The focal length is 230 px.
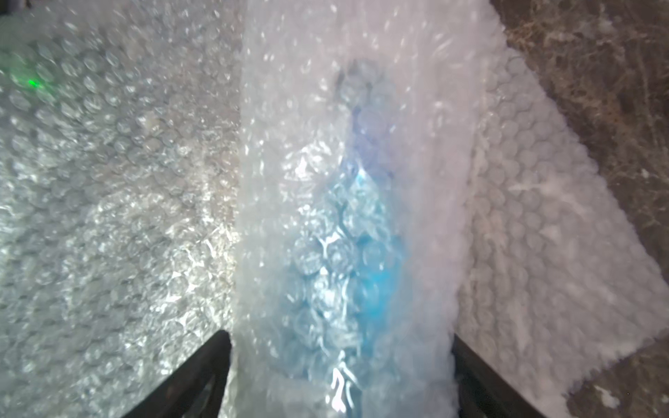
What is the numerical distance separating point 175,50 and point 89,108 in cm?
6.0

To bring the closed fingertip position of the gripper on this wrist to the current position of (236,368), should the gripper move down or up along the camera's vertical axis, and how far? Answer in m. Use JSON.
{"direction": "down", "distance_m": 0.022}

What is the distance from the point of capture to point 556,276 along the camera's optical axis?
12.5 centimetres

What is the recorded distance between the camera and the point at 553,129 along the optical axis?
137mm

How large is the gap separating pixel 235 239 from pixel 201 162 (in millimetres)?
47

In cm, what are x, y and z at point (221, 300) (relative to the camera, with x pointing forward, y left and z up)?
(12.4, 5.9, -4.5)

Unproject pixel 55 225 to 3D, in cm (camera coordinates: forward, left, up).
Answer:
(13.1, 15.5, -0.8)

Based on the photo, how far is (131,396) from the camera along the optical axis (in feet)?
0.39

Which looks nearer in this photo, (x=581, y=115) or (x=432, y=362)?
(x=432, y=362)

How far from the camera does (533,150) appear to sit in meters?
0.14

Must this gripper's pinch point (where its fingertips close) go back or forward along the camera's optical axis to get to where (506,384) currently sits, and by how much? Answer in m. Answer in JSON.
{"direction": "back", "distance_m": 0.029}

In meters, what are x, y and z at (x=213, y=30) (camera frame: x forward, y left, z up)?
(0.146, 0.074, 0.105)

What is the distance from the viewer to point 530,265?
0.13 m

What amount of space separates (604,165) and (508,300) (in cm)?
9.4

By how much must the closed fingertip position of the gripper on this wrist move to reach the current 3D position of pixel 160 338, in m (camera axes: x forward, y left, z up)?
(0.027, 0.090, -0.012)

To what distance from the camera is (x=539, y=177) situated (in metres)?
0.13

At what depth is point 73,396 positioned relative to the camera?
0.388ft

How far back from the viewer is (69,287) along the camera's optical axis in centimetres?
12.6

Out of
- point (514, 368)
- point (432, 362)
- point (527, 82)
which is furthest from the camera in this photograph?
point (527, 82)

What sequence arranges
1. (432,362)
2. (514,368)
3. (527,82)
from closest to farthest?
(432,362) < (514,368) < (527,82)

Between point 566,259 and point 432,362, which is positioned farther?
point 566,259

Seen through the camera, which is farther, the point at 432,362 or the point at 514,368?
the point at 514,368

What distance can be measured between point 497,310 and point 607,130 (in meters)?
0.12

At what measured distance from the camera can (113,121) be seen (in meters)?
0.14

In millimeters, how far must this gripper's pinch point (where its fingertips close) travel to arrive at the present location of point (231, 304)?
61

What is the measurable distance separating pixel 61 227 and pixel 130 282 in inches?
1.98
